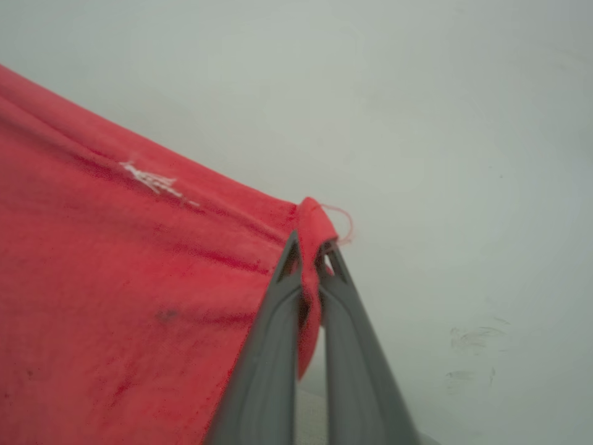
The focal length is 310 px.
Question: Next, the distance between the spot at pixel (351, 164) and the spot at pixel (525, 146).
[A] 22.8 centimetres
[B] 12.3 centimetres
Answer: [A] 22.8 centimetres

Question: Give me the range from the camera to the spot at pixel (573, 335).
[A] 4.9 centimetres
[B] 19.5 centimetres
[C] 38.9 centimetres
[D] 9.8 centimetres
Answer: [C] 38.9 centimetres

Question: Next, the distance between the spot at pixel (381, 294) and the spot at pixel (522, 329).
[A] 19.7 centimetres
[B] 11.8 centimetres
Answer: [A] 19.7 centimetres

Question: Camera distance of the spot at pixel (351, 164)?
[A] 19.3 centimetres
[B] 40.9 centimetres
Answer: [B] 40.9 centimetres

